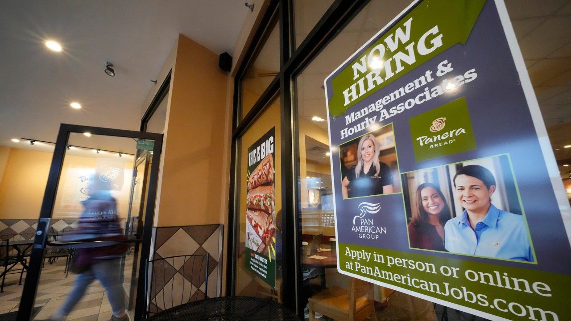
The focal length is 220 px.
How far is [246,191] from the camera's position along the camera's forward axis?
2299 millimetres

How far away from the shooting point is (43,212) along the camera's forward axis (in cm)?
208

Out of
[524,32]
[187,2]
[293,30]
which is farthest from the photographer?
[187,2]

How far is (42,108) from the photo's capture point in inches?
178

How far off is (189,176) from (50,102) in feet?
13.8

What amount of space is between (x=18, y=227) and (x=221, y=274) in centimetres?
879

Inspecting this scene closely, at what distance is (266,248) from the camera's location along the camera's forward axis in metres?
1.80

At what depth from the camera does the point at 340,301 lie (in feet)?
3.34

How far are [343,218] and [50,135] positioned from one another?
8.41m

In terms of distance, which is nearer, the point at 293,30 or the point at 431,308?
the point at 431,308

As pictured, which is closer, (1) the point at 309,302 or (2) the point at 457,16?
(2) the point at 457,16

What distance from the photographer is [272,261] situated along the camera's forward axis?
1688 millimetres

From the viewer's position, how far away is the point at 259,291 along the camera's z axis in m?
1.90

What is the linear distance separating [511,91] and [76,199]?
11.3ft

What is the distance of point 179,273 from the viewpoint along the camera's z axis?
222 cm

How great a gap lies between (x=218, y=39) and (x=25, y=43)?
2.50 meters

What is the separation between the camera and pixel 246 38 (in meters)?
2.50

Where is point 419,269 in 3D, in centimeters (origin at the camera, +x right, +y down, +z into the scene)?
(45, 37, 73)

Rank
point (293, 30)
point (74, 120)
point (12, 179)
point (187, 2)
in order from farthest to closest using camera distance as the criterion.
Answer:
point (12, 179) → point (74, 120) → point (187, 2) → point (293, 30)

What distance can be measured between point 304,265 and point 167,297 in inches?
65.1

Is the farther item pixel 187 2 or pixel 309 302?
pixel 187 2

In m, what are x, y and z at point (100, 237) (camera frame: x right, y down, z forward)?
(-2.01, 0.83, 2.38)

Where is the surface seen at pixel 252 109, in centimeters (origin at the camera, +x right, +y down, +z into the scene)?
(-34, -52, 224)
